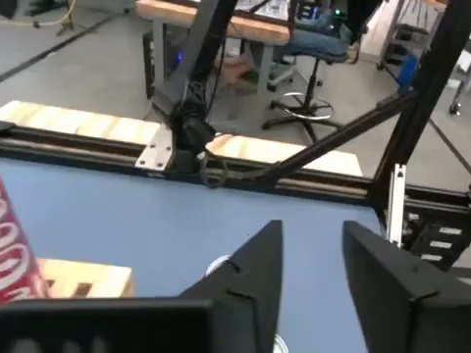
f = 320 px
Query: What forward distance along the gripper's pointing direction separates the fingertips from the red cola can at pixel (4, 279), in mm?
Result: about 19 mm
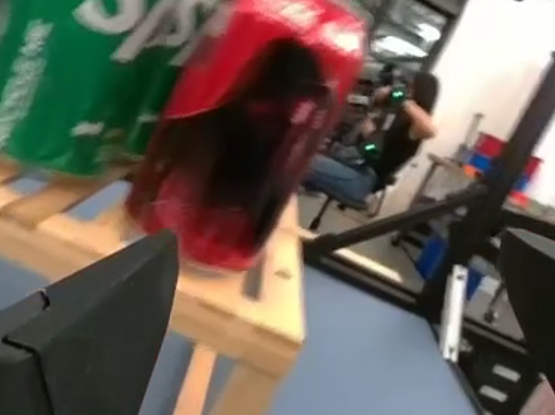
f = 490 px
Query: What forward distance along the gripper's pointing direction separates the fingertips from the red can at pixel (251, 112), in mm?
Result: about 82 mm
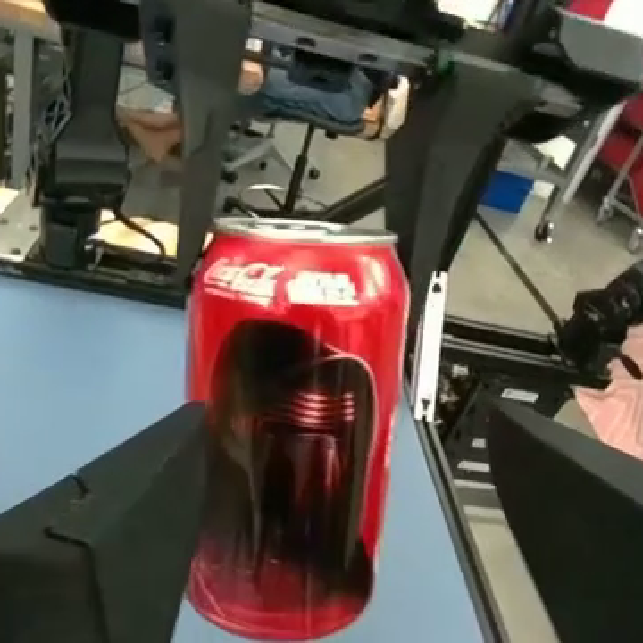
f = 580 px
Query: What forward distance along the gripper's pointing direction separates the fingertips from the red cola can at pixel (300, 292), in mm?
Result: about 27 mm
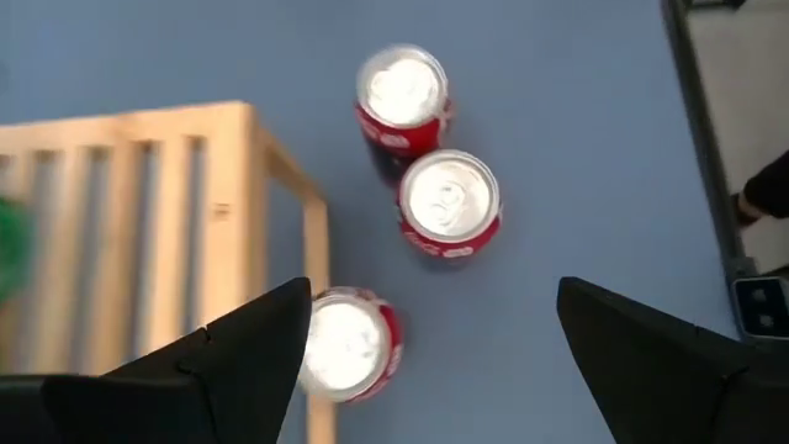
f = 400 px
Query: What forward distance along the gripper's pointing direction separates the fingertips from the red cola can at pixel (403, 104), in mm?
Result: about 157 mm
